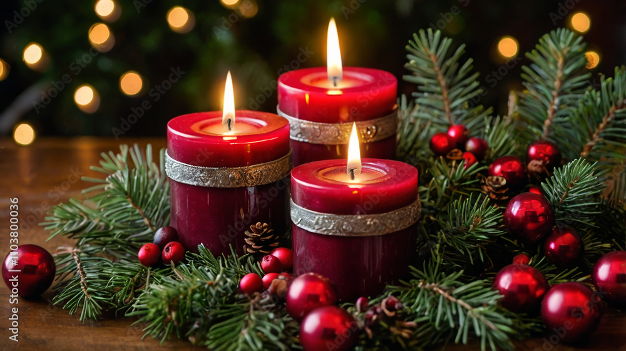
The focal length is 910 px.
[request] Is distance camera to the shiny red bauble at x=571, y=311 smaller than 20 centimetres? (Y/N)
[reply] N
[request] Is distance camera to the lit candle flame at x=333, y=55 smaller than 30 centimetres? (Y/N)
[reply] N
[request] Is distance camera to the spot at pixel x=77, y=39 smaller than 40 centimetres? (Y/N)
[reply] N
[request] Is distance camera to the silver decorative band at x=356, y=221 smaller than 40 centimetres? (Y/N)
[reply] N
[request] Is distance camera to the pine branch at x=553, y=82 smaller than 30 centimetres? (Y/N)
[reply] N
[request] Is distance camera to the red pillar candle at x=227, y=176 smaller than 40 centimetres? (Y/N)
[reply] N
